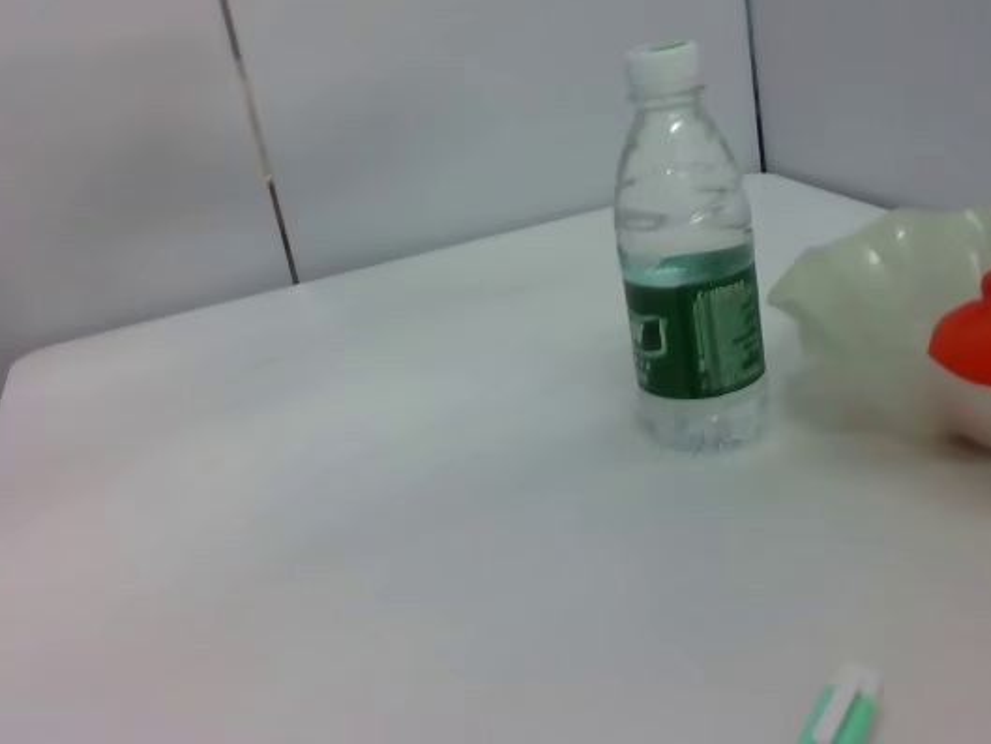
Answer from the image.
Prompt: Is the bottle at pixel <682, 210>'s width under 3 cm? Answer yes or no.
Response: No

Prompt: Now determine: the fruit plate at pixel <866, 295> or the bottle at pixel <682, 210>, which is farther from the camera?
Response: The fruit plate is deeper.

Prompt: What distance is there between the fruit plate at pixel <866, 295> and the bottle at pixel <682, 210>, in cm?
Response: roughly 13.8 cm

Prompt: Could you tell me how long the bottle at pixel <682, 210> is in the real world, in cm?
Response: Around 17.8 cm, longest side.

